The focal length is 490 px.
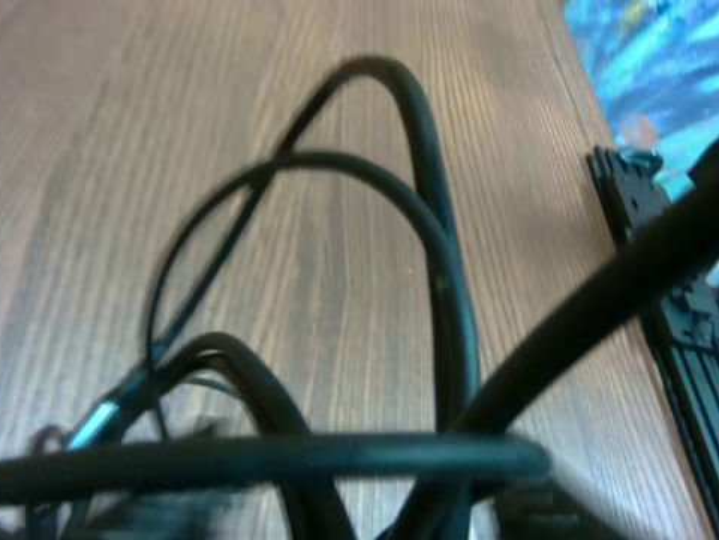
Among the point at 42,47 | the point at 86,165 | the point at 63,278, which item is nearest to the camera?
the point at 63,278

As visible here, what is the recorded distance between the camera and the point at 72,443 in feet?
0.807

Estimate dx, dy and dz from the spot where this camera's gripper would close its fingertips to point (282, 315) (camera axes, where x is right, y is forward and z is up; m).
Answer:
(-0.051, 0.230, 0.003)

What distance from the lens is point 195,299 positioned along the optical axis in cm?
31.1

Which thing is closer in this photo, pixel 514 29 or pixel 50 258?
pixel 50 258

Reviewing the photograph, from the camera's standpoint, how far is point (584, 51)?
903 mm

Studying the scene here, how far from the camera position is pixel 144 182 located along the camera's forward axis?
348 mm

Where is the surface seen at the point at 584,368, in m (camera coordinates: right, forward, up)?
(0.180, 0.386, -0.078)

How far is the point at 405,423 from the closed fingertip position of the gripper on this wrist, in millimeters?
228

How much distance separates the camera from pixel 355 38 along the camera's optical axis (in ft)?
1.785

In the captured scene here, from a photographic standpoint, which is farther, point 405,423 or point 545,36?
point 545,36

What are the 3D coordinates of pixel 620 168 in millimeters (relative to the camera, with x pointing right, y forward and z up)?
(288, 532, 112)

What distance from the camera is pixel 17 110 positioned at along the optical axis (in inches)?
13.66

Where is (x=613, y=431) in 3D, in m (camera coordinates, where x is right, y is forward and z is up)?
(0.190, 0.361, -0.121)

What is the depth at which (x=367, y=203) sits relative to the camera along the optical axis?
0.407 meters

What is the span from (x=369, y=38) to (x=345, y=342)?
384 millimetres

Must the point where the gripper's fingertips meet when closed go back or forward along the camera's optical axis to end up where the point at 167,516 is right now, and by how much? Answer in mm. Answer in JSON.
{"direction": "back", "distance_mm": 25}

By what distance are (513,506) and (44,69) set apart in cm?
44.4

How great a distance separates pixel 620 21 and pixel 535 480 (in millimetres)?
1016

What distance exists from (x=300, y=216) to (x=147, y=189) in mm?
110

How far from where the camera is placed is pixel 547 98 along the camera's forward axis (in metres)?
0.611

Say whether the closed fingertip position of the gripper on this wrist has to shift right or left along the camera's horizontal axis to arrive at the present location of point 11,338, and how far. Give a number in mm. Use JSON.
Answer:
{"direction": "left", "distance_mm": 190}

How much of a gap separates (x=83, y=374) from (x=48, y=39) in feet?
0.964

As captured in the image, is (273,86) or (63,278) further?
(273,86)

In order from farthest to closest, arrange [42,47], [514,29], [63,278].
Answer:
[514,29], [42,47], [63,278]

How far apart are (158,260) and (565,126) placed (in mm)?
497

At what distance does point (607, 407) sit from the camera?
37.2cm
